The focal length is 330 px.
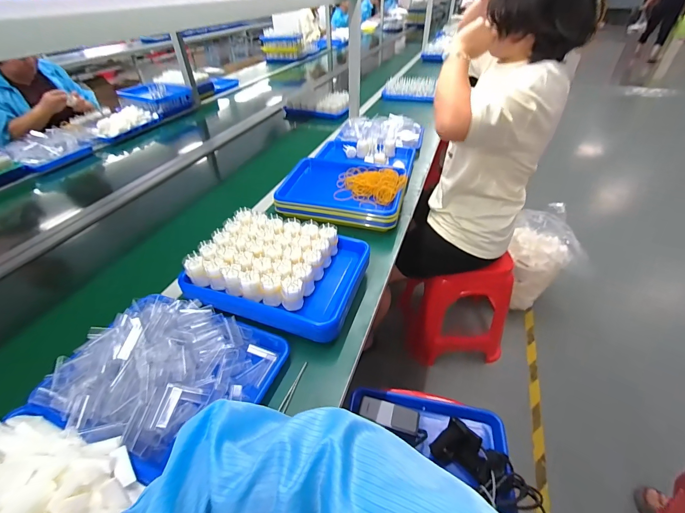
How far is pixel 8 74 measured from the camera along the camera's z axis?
1393 mm

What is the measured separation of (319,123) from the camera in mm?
1681

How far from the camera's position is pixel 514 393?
4.498 feet

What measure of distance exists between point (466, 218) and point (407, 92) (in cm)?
121.1

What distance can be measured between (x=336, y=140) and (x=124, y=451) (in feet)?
3.79

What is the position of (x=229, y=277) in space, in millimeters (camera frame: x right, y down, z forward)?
(-208, 37, 607)

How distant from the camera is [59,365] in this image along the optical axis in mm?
505

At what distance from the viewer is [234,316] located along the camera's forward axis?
592 mm

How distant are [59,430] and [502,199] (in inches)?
44.37

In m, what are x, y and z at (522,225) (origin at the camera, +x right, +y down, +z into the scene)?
(0.823, -0.145, 1.521)

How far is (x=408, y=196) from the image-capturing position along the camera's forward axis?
99.0cm

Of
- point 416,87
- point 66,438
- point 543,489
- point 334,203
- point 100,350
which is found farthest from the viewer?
point 416,87

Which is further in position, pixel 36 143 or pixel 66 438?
pixel 36 143

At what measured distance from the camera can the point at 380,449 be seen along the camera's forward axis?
0.27m

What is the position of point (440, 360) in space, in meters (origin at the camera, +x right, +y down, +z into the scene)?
(0.410, 0.431, 1.403)

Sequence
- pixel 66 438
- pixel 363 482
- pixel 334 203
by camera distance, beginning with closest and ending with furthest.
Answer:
1. pixel 363 482
2. pixel 66 438
3. pixel 334 203

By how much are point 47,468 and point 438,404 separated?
2.304 feet

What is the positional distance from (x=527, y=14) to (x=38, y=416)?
1189 mm

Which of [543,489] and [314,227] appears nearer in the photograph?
[314,227]

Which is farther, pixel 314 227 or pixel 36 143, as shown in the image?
pixel 36 143

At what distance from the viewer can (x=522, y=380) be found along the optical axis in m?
1.38

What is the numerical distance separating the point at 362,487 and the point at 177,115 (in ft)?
6.56

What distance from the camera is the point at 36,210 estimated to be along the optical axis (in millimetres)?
1566
